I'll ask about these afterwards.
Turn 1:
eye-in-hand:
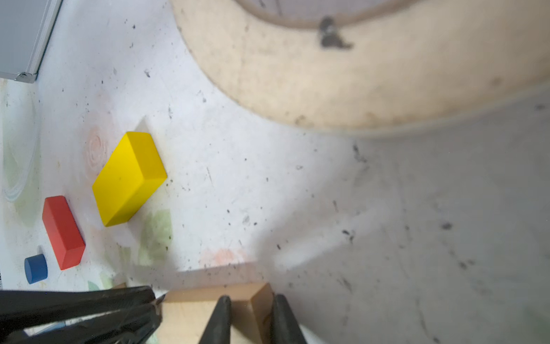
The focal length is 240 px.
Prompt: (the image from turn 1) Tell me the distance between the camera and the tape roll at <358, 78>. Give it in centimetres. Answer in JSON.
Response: {"answer_cm": 4.5}

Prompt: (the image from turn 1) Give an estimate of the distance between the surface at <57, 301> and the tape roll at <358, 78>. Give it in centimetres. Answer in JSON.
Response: {"answer_cm": 15.0}

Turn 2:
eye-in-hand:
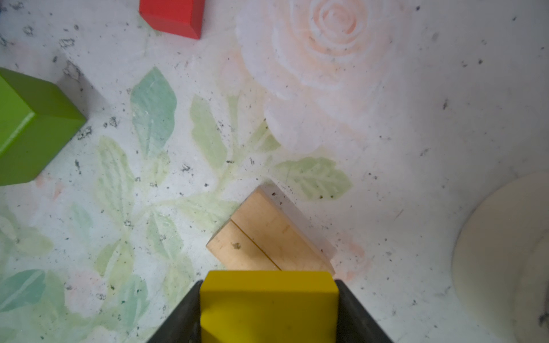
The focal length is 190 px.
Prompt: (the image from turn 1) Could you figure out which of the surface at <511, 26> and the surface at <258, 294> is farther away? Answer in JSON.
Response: {"answer": "surface at <258, 294>"}

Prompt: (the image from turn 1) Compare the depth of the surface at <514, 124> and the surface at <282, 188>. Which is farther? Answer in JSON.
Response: {"answer": "surface at <282, 188>"}

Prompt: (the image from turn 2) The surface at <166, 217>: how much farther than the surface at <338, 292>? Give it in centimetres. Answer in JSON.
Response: {"answer_cm": 5.7}

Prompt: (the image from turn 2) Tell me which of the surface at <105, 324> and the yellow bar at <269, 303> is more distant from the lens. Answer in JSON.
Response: {"answer": "surface at <105, 324>"}

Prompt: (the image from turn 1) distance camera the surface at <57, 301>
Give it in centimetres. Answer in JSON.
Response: {"answer_cm": 10.1}

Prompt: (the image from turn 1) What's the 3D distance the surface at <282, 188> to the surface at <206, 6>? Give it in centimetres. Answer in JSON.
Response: {"answer_cm": 6.2}

